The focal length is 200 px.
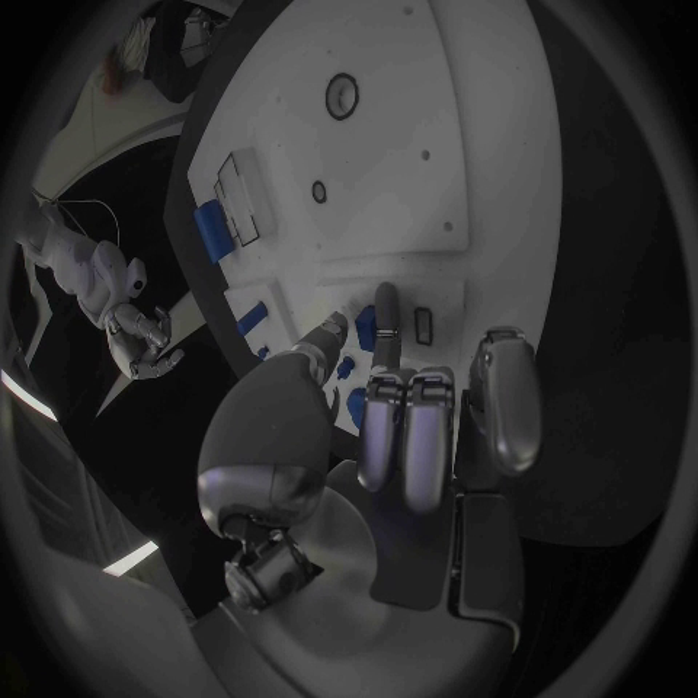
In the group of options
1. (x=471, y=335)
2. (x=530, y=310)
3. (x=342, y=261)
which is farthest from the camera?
(x=342, y=261)

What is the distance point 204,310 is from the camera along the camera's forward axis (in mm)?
501

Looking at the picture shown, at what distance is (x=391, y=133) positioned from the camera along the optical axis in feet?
0.245

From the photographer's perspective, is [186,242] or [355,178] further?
[186,242]

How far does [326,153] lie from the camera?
3.82 inches

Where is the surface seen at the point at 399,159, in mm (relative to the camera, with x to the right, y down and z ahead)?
(23, -77, 81)

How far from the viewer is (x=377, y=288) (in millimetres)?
128

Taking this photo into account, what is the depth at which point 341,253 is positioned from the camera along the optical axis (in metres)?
0.132

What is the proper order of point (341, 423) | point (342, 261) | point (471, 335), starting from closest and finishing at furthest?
point (471, 335), point (342, 261), point (341, 423)

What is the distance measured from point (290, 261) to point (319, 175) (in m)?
0.082

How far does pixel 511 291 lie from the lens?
8.9cm

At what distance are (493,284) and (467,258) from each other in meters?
0.020

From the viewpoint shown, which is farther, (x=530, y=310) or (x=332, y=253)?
(x=332, y=253)

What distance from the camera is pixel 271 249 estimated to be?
0.184 metres

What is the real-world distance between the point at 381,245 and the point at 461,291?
52 millimetres

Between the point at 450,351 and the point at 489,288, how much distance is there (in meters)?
0.042

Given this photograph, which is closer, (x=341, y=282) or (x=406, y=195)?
(x=406, y=195)

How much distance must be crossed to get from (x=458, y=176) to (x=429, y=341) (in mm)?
83

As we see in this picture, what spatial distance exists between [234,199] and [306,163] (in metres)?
0.094

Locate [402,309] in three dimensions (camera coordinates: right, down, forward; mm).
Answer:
(33, -22, 129)

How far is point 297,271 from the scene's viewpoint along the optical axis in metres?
0.180

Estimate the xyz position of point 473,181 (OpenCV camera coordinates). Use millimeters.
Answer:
(60, -68, 74)

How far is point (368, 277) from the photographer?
0.138 m
